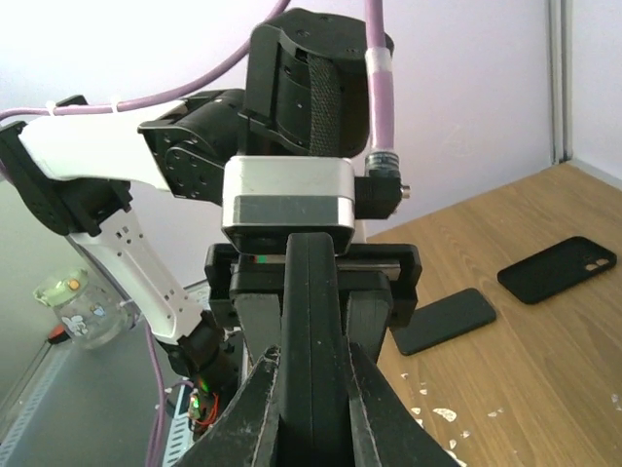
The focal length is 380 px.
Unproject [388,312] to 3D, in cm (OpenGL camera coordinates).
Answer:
(3.3, -3.4, -16.3)

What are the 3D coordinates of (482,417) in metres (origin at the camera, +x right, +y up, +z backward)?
(0.199, -0.214, -0.437)

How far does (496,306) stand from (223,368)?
0.420 m

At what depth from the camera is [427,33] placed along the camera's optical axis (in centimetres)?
67.8

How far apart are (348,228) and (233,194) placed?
0.041 m

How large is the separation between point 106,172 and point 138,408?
494mm

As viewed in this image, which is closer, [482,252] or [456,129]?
[482,252]

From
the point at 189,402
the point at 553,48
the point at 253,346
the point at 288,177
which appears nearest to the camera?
the point at 288,177

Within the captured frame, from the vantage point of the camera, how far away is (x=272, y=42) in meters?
0.188

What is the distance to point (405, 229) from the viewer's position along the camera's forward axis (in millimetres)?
788

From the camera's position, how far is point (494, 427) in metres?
0.423

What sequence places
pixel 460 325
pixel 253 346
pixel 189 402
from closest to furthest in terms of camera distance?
pixel 253 346, pixel 460 325, pixel 189 402

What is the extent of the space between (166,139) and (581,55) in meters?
0.760

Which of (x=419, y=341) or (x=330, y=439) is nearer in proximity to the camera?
(x=330, y=439)

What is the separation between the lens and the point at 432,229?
75.4cm

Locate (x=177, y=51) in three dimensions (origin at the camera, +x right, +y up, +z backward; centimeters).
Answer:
(-23.0, 31.4, -65.5)

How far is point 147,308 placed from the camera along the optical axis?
0.503 meters

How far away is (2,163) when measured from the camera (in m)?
0.371

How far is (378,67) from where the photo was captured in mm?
163

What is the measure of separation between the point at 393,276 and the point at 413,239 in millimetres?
589

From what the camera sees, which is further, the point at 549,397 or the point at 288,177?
the point at 549,397

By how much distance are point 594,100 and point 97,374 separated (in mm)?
1090

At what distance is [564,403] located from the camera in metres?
0.417
